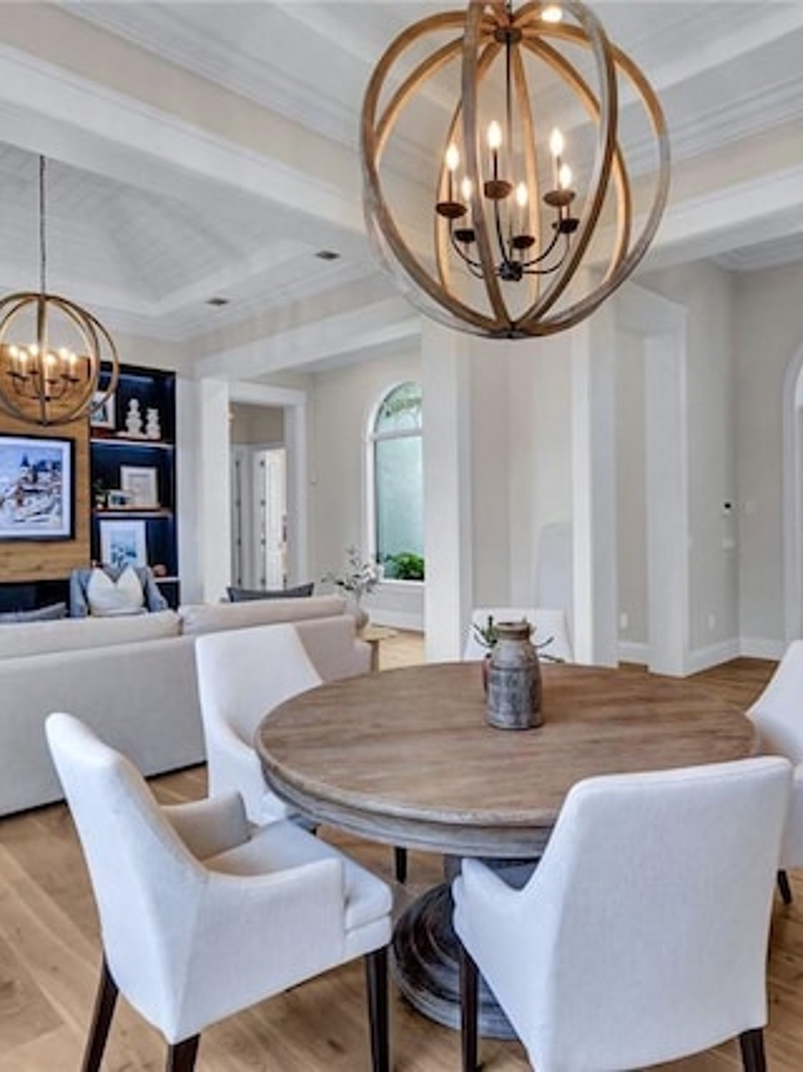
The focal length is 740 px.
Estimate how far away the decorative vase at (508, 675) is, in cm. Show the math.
Edge pixels: (510, 621), (514, 731)
Physical size ≈ 28.0 cm
Apparent size = √((514 − 510)² + (731 − 621)²) = 110 px
Depth = focal length × physical size ÷ apparent size = 740 × 28.0 ÷ 110 = 188.4 cm
